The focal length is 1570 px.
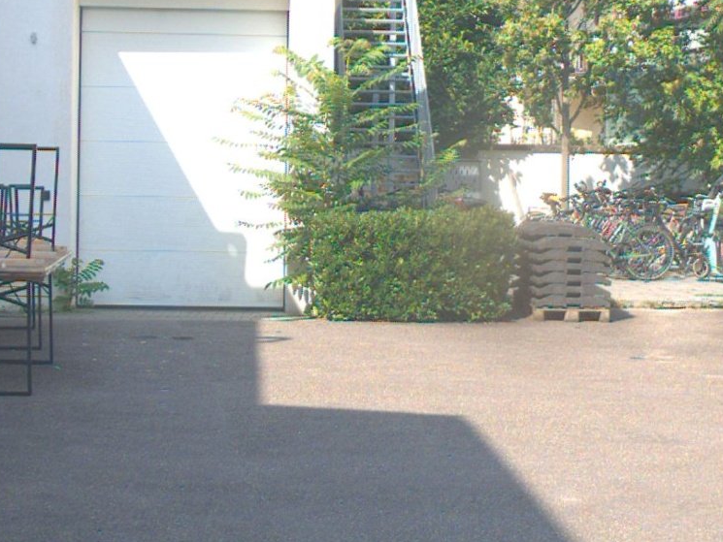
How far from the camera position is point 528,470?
26.3 ft

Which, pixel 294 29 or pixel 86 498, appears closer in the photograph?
pixel 86 498

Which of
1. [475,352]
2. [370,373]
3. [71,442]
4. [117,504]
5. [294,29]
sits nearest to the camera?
[117,504]

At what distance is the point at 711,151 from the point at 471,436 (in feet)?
58.5

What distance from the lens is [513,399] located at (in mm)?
10460

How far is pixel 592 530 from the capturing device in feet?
22.0

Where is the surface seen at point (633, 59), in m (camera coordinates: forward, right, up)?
(24.96, 4.34, 3.21)

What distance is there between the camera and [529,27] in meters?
23.7

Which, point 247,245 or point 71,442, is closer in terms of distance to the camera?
point 71,442

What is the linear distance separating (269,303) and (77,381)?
7.74m

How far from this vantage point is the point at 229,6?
59.6 ft

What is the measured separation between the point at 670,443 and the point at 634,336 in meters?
6.16

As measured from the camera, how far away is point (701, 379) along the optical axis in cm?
1191

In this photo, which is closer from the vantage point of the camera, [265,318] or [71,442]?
[71,442]

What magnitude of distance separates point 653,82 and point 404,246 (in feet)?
43.5

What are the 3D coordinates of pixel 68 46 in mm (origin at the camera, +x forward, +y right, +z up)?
(17472, -3296, 2408)

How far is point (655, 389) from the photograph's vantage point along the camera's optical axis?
1141 cm

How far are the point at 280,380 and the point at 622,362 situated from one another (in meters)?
3.43

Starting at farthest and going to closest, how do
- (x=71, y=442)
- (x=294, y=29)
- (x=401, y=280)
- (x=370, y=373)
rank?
1. (x=294, y=29)
2. (x=401, y=280)
3. (x=370, y=373)
4. (x=71, y=442)

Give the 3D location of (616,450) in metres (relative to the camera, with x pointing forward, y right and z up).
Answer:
(8.66, 1.39, -0.93)

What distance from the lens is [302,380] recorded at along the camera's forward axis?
1125 centimetres

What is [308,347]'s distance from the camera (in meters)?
13.3

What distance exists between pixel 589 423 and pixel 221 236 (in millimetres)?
9505
